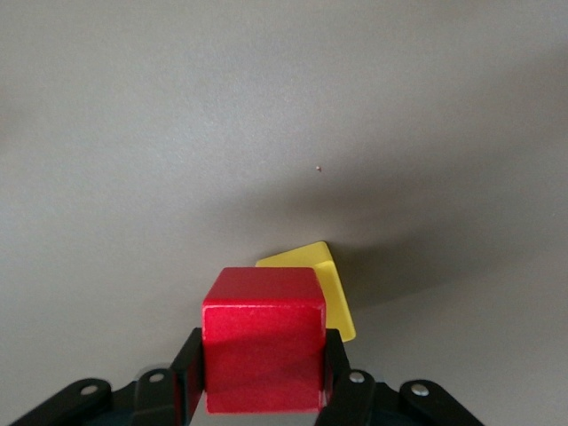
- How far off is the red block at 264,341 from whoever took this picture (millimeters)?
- Around 141 mm.
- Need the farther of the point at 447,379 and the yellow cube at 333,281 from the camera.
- The point at 447,379 is farther.
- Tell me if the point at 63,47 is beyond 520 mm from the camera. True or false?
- false
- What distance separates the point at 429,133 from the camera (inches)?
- Maybe 8.8 in.
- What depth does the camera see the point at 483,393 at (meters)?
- Maybe 0.258 m.
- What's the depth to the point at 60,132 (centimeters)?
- Somewhere near 22.4 cm.
